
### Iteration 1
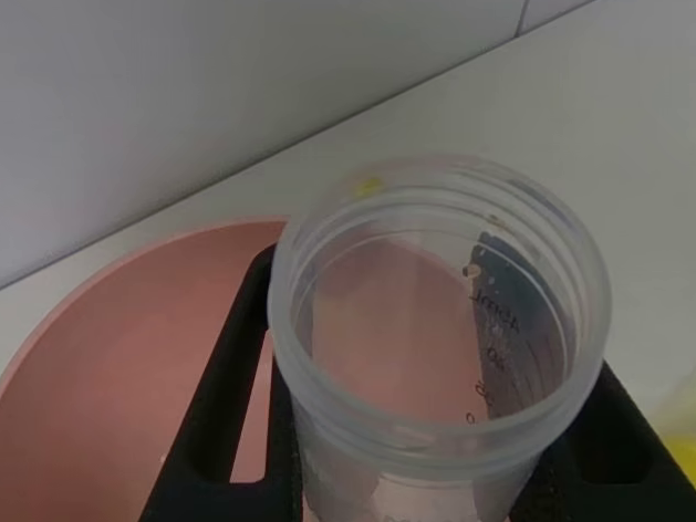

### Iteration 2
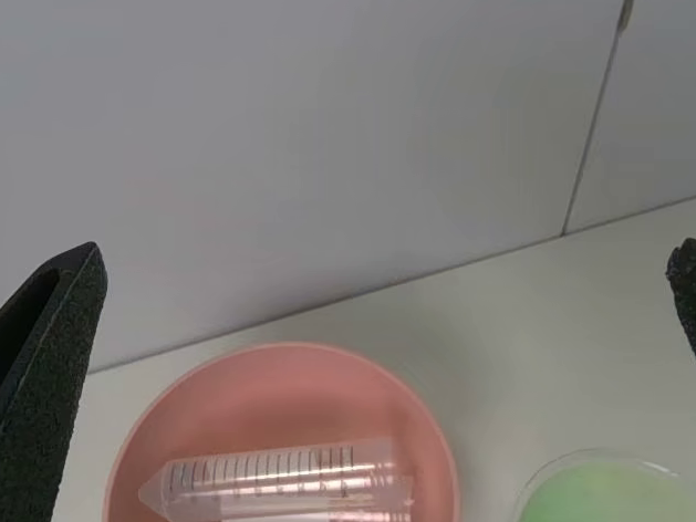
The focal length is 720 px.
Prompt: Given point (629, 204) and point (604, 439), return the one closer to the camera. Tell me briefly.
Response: Point (604, 439) sits closer.

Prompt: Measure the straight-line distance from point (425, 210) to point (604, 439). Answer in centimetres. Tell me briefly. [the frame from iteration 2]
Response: It's about 15.8 centimetres.

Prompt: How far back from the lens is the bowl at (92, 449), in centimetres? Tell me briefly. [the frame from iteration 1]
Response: Its depth is about 20.9 centimetres.

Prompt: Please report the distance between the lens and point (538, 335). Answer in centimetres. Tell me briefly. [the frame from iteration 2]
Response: Close to 42.5 centimetres.

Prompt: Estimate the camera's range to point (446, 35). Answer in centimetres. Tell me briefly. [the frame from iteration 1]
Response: Maybe 32.8 centimetres.

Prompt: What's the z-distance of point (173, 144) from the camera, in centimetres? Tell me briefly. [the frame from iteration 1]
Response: Looks like 27.4 centimetres.

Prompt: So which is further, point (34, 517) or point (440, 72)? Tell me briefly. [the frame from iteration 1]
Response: Probably point (440, 72).

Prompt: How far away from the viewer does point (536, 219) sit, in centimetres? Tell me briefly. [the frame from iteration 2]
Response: Looks like 45.0 centimetres.

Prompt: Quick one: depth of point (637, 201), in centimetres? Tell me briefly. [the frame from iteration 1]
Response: 31.4 centimetres, roughly.

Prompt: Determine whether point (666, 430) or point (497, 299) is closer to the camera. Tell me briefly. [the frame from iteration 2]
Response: It looks like point (666, 430) is nearer.

